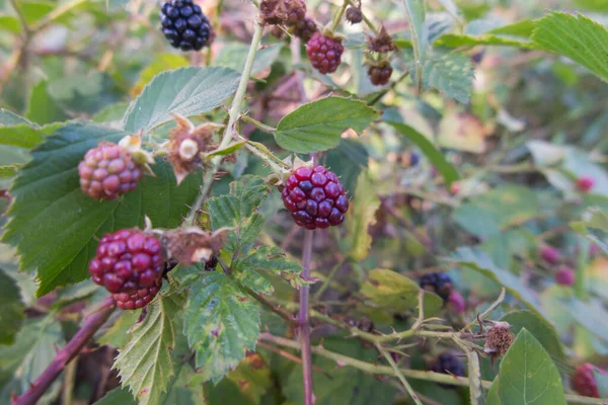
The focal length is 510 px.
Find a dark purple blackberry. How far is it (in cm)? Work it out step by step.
Location: (315, 197)
Edge pixels: (289, 176), (344, 220)
Span in the image = √((344 − 289)² + (220 − 176)²) = 70 px
Physical span ≈ 1.7 cm
Depth = focal length × physical span ÷ span in the image = 510 × 1.7 ÷ 70 = 12.4 cm
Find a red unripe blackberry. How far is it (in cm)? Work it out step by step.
Location: (128, 261)
Edge pixels: (89, 268), (161, 255)
Span in the image = √((161 − 89)² + (268 − 255)²) = 73 px
Physical span ≈ 1.5 cm
Depth = focal length × physical span ÷ span in the image = 510 × 1.5 ÷ 73 = 10.5 cm
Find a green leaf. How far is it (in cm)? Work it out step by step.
Location: (179, 95)
Edge pixels: (124, 118), (238, 74)
Span in the image = √((238 − 124)² + (118 − 74)²) = 122 px
Physical span ≈ 3.5 cm
Depth = focal length × physical span ÷ span in the image = 510 × 3.5 ÷ 122 = 14.6 cm
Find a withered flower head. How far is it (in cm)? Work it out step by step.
Location: (188, 146)
Edge pixels: (177, 183), (199, 126)
Span in the image = √((199 − 177)² + (183 − 126)²) = 61 px
Physical span ≈ 1.4 cm
Depth = focal length × physical span ÷ span in the image = 510 × 1.4 ÷ 61 = 11.7 cm
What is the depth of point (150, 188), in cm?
12.6
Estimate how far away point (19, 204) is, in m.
0.113
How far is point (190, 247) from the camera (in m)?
0.109
